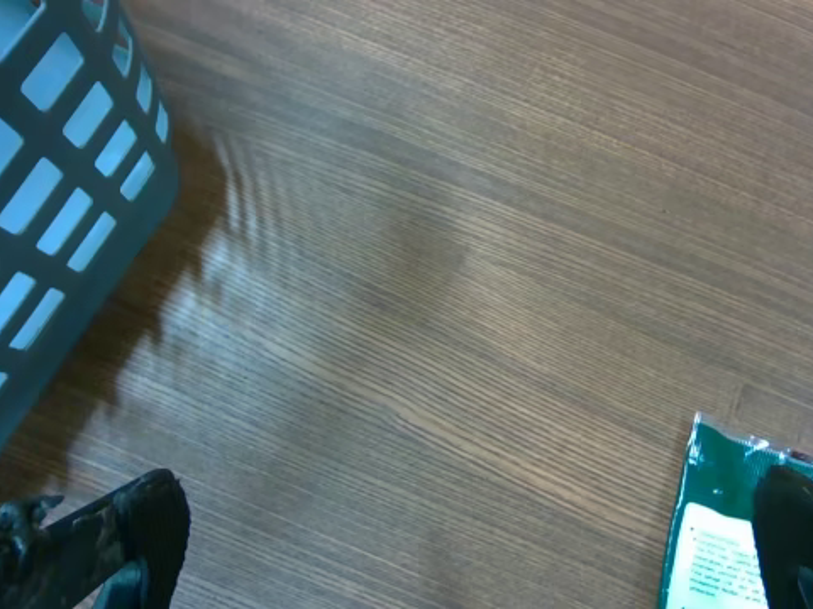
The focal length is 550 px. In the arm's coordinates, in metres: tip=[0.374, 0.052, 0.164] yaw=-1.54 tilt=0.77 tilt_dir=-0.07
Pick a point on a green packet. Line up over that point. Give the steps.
Green packet: pixel (712, 581)
Spot straight below the gripper: (433, 486)
Error right in the picture ≈ 0.132 m
Error up in the picture ≈ -0.042 m
Picture right, in the arm's axes = (cos(yaw), sin(yaw)) = (cos(-1.54), sin(-1.54)) = (0.031, -1.000)
Picture up, in the arm's axes = (-sin(yaw), cos(yaw)) = (1.000, 0.031)
Move = error right * picture right + error up * picture up = 0.132 * (0.031, -1.000) + (-0.042) * (1.000, 0.031) = (-0.038, -0.133) m
New position = tip + move = (0.374, 0.052) + (-0.038, -0.133) = (0.336, -0.081) m
Distance to move = sqrt((-0.038)^2 + (-0.133)^2) = 0.138 m
Already lined up (within 0.02 m)? 0.138 >= 0.02, so no
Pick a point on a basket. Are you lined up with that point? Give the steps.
Basket: pixel (53, 161)
Spot straight below the gripper: (433, 486)
Error right in the picture ≈ -0.136 m
Error up in the picture ≈ 0.104 m
Picture right, in the arm's axes = (cos(yaw), sin(yaw)) = (cos(-1.54), sin(-1.54)) = (0.031, -1.000)
Picture up, in the arm's axes = (-sin(yaw), cos(yaw)) = (1.000, 0.031)
Move = error right * picture right + error up * picture up = -0.136 * (0.031, -1.000) + 0.104 * (1.000, 0.031) = (0.100, 0.139) m
New position = tip + move = (0.374, 0.052) + (0.100, 0.139) = (0.474, 0.191) m
Distance to move = sqrt(0.100^2 + 0.139^2) = 0.171 m
Lined up (within 0.02 m)? 0.171 >= 0.02, so no
